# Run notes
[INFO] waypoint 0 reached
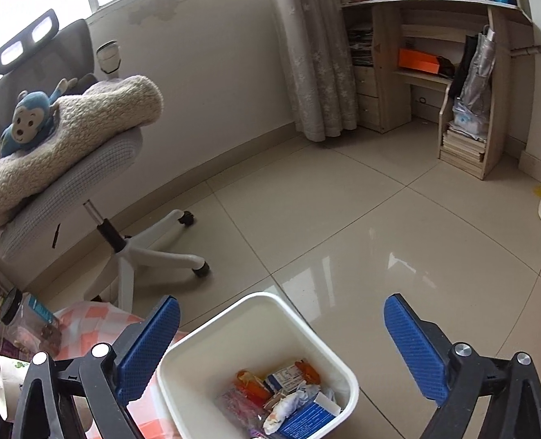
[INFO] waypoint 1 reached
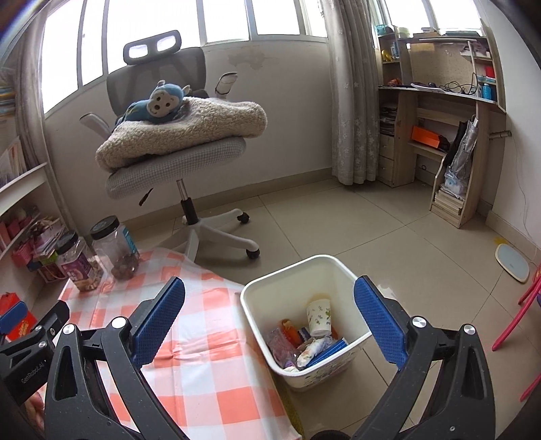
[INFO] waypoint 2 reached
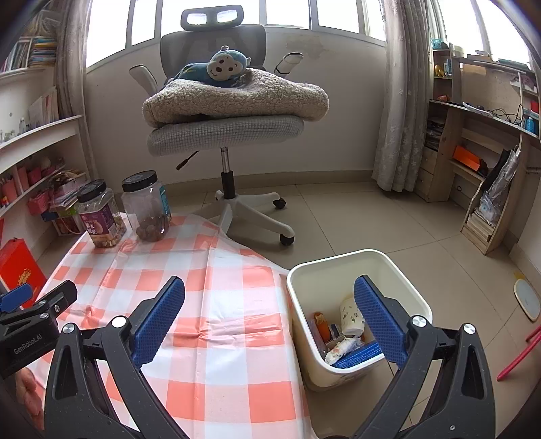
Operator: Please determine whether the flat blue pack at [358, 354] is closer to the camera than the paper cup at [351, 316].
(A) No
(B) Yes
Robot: (B)
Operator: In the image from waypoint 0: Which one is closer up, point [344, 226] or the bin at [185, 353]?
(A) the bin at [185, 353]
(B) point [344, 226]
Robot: (A)
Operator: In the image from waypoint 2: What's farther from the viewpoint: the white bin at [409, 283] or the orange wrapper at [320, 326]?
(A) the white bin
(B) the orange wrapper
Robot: (B)
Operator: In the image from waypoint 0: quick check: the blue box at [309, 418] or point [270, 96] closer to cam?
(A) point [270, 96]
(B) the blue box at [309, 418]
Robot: (B)
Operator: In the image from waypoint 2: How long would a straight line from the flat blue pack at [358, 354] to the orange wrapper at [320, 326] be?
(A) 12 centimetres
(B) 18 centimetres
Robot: (A)
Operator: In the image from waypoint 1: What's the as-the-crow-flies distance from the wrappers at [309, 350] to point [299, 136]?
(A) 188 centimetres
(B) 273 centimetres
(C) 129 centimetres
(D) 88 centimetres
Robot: (C)
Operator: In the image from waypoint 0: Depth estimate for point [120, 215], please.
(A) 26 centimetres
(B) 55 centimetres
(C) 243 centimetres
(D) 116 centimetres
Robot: (D)
